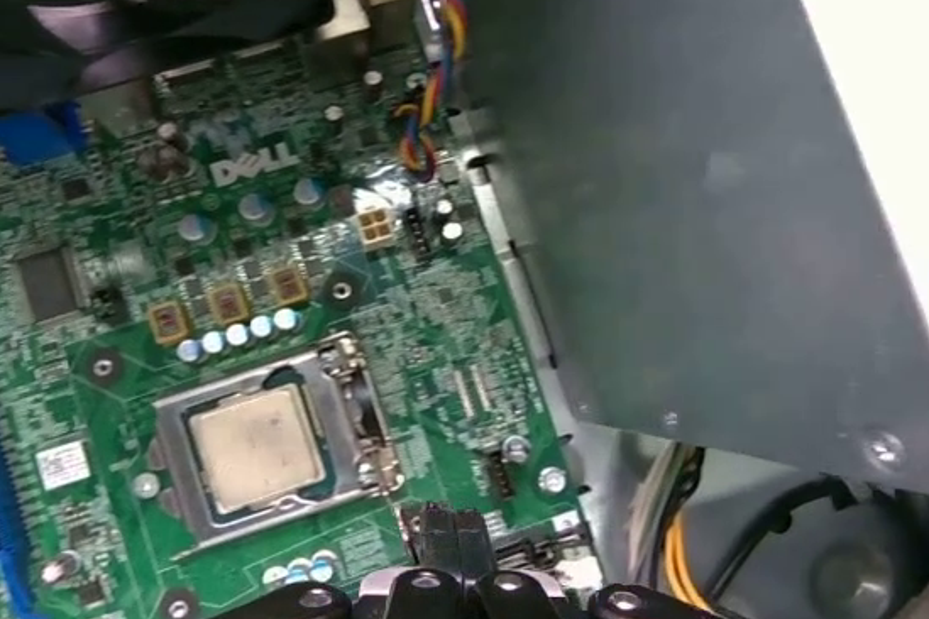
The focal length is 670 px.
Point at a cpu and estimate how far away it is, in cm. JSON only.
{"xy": [249, 449], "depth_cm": 19.7}
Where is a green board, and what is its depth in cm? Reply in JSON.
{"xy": [90, 332], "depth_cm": 20.1}
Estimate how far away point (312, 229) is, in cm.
20.9
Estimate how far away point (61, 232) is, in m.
0.203
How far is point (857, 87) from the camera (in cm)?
7.2
